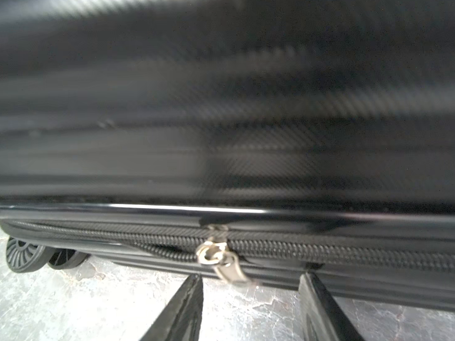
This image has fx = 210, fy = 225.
[request] find the forward offset of the wheel at (25, 255) from the fingertips along the tool axis
Answer in centimeters.
[reply] 5.5
[request] what sideways move puts the gripper in line with the wheel at (25, 255) (centimeters)? Positive means left.
[reply] +17.9
